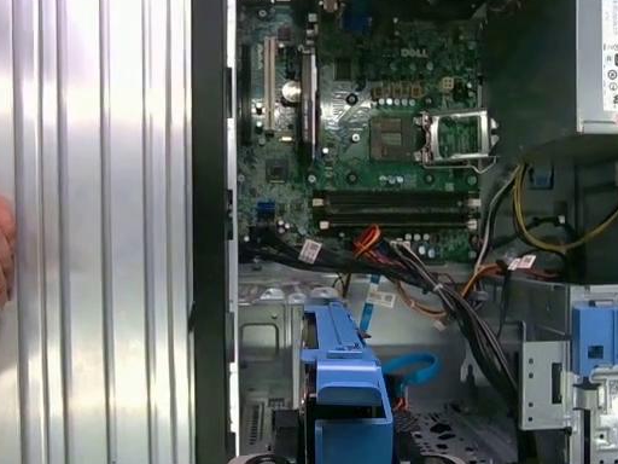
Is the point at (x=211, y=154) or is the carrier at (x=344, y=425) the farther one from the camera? the point at (x=211, y=154)
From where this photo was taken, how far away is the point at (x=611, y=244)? approximately 42.7 cm
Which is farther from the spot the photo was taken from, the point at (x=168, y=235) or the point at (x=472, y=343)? the point at (x=168, y=235)
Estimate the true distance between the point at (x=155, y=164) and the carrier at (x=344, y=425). approximately 39.1 cm
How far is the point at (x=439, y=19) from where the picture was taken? approximately 43.4 cm
